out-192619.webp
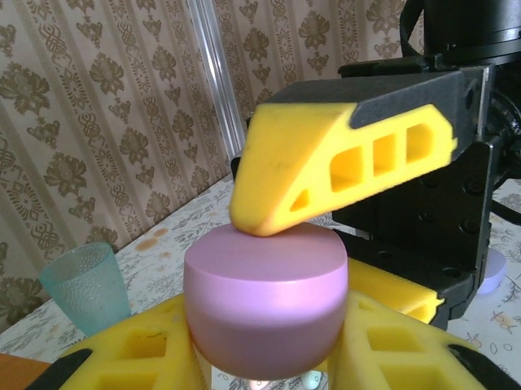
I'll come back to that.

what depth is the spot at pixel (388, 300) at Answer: 0.112 m
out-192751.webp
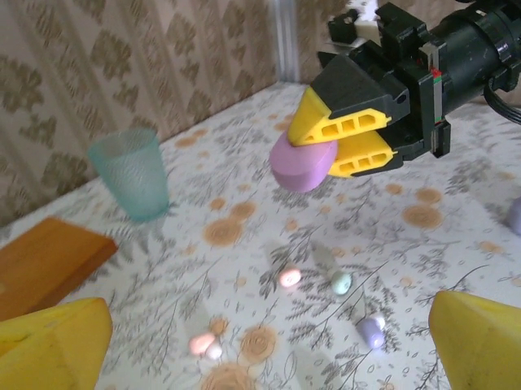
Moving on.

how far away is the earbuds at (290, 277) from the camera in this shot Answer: 0.284 m
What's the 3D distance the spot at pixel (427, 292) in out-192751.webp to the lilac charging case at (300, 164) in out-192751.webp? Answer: 0.165 m
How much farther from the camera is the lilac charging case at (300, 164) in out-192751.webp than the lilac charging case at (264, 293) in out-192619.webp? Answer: 0.150 m
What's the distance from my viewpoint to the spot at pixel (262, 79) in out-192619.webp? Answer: 0.753 m
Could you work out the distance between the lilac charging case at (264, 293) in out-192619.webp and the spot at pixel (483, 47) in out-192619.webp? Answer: 0.160 m
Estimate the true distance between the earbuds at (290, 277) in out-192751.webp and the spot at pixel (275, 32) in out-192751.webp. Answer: 0.663 m
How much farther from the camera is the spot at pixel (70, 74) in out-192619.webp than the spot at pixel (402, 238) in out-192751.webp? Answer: 0.189 m
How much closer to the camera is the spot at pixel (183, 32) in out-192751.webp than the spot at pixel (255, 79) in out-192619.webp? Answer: 0.188 m
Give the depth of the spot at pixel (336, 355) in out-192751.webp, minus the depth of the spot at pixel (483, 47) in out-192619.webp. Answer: 0.088 m
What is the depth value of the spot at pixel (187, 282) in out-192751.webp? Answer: 0.310 m
